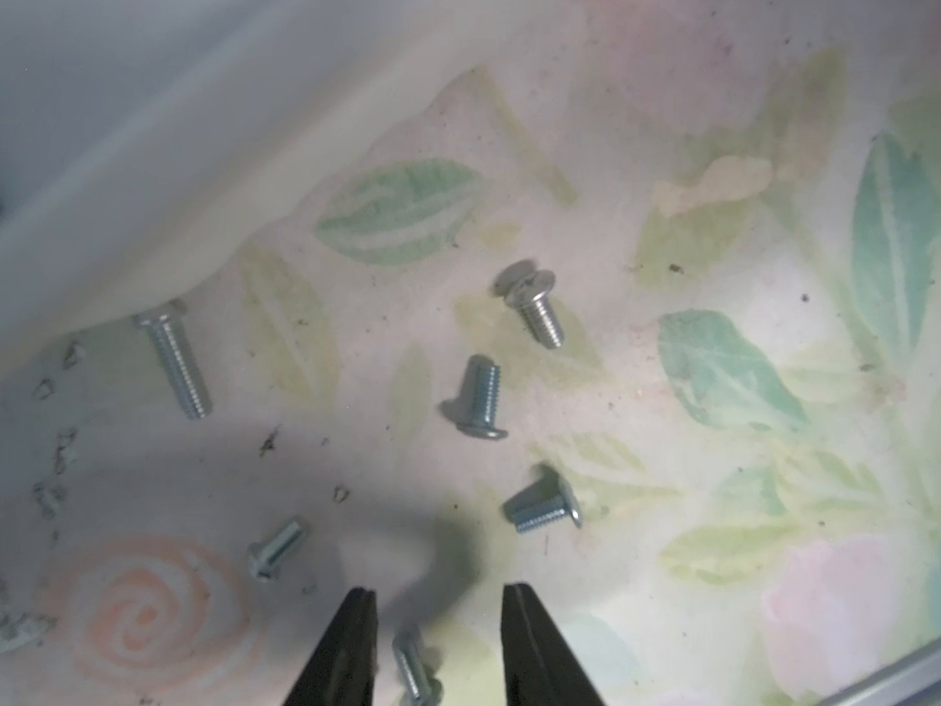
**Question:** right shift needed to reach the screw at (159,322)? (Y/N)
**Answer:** N

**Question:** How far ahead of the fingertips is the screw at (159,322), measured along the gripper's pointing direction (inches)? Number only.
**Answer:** 0.8

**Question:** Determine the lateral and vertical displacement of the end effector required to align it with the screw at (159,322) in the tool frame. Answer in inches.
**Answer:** left: 2.3, up: 2.0

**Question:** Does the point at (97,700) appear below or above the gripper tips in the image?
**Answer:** below

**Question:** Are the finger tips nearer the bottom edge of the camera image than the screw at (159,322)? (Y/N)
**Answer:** Y

